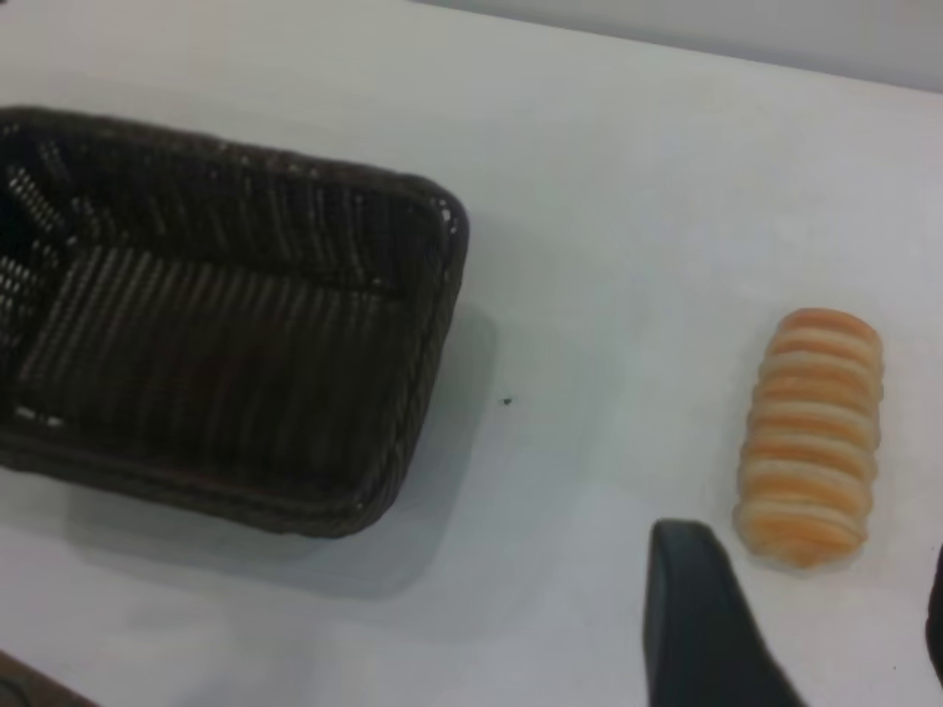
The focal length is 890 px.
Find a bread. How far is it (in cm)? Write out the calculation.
Pixel: (814, 426)
Endpoints: (794, 566), (829, 310)
Size in the image = sqrt((829 - 794)^2 + (566 - 310)^2) = 258 px
Actual size ≈ 13.8 cm
Distance = focal length * actual size / size in the image = 890 * 13.8 / 258 = 47.6 cm
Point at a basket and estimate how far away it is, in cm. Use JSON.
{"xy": [227, 312], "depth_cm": 57.9}
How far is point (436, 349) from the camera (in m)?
0.455
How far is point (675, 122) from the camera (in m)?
0.633
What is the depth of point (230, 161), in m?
0.521
